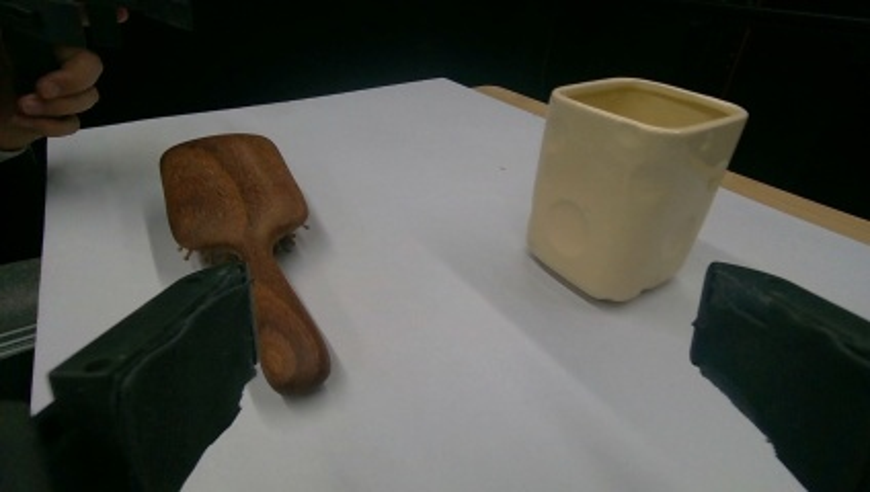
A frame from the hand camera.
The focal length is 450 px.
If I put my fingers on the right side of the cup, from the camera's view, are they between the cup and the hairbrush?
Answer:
No
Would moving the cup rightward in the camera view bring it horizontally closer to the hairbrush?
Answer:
No
